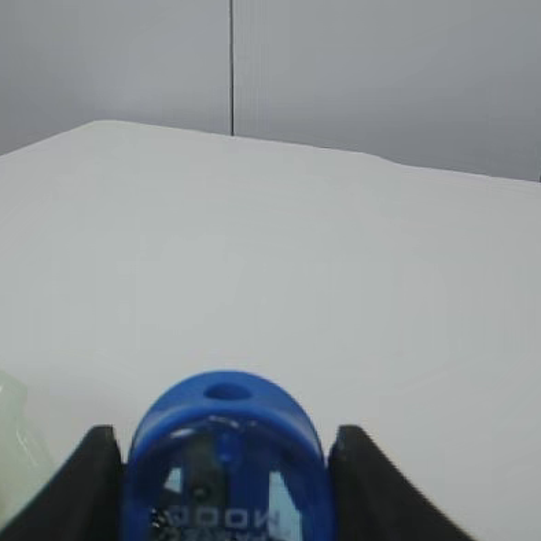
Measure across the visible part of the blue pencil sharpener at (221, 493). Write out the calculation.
Physical span ≈ 3.2 cm
Opposite edges: (123, 490), (331, 497)
Span in the image = √((331 - 123)² + (497 - 490)²) = 208 px
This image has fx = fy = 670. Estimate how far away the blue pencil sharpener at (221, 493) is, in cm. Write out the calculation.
Distance = focal length · physical span / span in the image = 670 · 3.2 / 208 = 10.3 cm
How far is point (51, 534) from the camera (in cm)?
8.2
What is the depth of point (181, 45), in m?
0.93
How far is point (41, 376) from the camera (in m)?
0.42
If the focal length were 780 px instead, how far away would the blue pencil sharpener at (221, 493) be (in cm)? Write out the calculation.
Distance = focal length · physical span / span in the image = 780 · 3.2 / 208 = 12.0 cm
